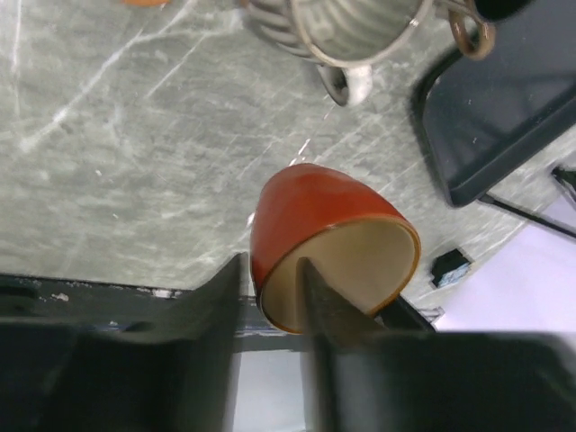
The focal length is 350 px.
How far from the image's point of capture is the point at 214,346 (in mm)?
83

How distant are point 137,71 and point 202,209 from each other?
0.133 meters

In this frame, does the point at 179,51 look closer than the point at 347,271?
No

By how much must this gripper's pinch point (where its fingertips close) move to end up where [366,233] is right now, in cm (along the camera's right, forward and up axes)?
(3.9, -0.3, 1.1)

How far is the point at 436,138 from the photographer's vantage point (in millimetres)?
395

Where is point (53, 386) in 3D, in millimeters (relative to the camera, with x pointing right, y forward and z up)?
(-22, 32, -16)

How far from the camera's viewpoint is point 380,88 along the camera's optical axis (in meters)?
0.318

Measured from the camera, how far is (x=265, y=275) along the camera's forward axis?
4.77 inches

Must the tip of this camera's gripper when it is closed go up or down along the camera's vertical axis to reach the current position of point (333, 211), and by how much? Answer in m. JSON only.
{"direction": "up", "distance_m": 0.020}

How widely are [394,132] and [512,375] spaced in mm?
360

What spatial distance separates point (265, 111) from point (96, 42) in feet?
0.408

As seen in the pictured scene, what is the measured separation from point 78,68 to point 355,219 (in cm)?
20.1

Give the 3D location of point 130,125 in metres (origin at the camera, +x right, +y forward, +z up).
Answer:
(-0.110, 0.248, 0.066)

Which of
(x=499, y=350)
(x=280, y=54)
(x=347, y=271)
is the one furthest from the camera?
(x=280, y=54)

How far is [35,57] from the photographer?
20.0 cm

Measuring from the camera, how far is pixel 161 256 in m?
0.344

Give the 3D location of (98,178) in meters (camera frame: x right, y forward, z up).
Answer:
(-0.142, 0.264, 0.030)

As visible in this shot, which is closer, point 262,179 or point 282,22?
point 282,22

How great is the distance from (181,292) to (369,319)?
0.347m

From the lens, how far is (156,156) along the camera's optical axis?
0.272 metres

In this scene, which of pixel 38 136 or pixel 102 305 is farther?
pixel 102 305

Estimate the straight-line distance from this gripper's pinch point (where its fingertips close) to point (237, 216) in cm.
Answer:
20.6

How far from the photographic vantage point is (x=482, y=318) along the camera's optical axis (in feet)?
2.441

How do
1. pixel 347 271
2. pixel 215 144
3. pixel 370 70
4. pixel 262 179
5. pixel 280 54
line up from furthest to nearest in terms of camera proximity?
1. pixel 262 179
2. pixel 215 144
3. pixel 280 54
4. pixel 370 70
5. pixel 347 271

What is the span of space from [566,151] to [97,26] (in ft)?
2.154

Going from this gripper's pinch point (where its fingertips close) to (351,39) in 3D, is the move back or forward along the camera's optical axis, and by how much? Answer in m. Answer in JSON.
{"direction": "forward", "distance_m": 0.068}

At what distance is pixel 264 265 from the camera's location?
12.3 centimetres
